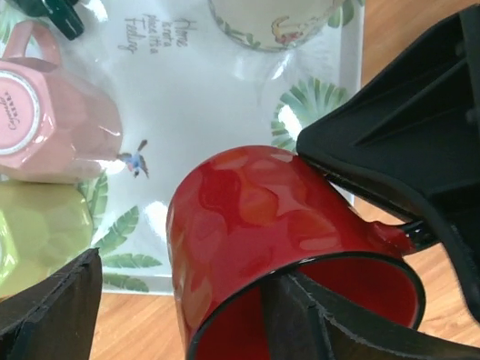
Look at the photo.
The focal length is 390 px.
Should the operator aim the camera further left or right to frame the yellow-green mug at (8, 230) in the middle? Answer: Left.
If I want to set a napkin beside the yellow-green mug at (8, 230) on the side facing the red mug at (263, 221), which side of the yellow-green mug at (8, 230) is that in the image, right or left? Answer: Right.
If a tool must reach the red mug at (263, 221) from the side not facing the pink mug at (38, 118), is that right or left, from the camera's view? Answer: Right.
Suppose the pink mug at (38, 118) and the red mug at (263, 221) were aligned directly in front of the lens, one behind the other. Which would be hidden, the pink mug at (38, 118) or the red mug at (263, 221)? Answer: The pink mug.
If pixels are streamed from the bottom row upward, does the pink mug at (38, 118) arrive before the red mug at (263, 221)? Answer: No.
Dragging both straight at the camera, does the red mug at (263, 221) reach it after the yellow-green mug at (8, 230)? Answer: No.
